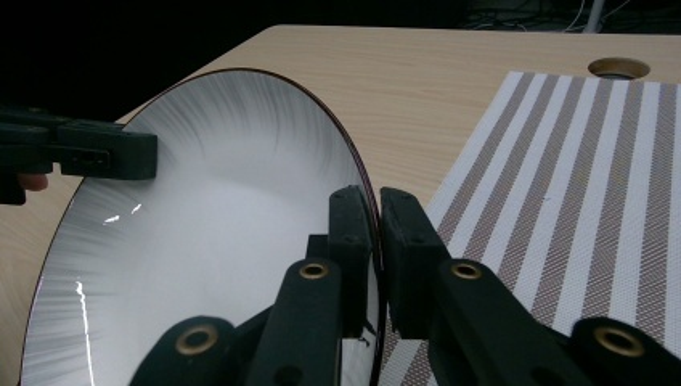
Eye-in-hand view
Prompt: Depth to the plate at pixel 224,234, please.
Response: about 15.9 cm

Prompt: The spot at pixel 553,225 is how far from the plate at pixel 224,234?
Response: about 20.6 cm

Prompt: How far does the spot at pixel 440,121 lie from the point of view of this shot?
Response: about 33.6 cm

